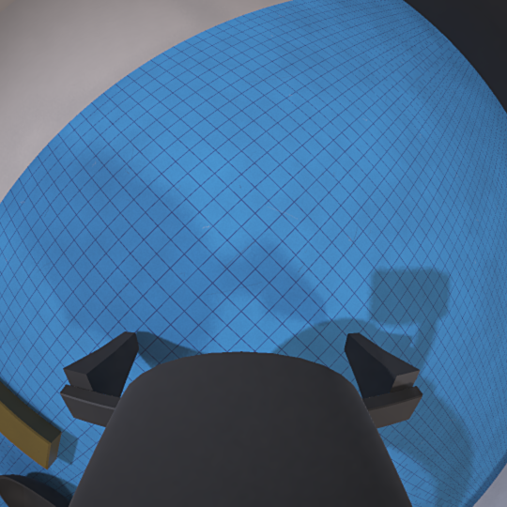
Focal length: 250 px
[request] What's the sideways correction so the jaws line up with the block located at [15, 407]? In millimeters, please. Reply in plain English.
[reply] Centering the tool tip on the block located at [15, 407] calls for a sideways translation of 148 mm to the left.
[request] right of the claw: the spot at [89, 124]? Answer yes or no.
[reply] No.
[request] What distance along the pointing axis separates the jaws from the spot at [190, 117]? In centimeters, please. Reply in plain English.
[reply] Projected onto the approach axis, the distance from the fingertips to the spot at [190, 117] comes to 4.6 cm.
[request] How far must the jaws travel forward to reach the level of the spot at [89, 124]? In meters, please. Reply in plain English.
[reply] In the gripper's forward direction, the gap from the tips to the spot at [89, 124] measures 0.040 m.
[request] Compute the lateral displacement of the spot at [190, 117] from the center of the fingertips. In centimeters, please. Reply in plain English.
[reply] The off-center distance of the spot at [190, 117] from the gripper centerline is 3.0 cm to the left.
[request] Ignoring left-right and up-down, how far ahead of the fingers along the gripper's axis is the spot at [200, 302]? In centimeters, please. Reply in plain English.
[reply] The gripper's remaining advance to be level with the spot at [200, 302] is 1.4 cm.
